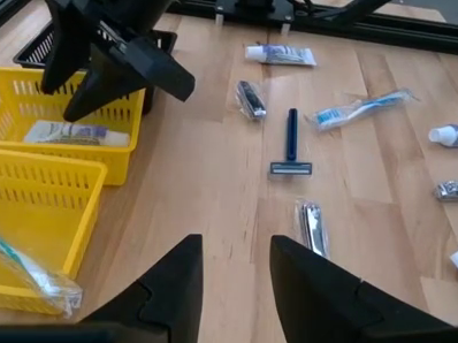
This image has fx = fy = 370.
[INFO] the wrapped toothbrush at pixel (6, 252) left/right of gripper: Left
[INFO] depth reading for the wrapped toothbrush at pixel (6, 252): 23.8 cm
